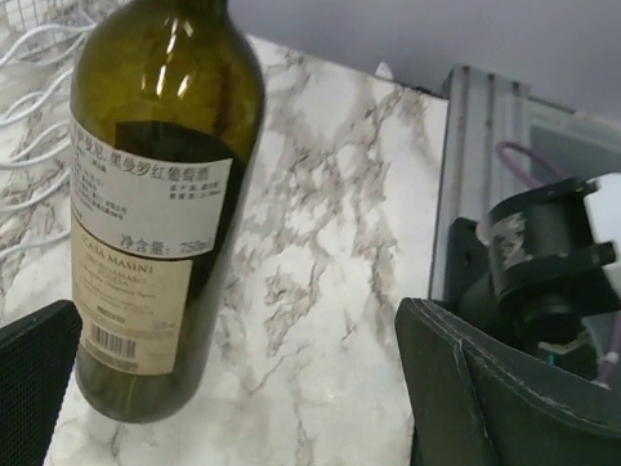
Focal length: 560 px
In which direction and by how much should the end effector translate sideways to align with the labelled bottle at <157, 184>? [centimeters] left: 3.0
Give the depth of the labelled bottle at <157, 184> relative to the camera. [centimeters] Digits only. 20.1
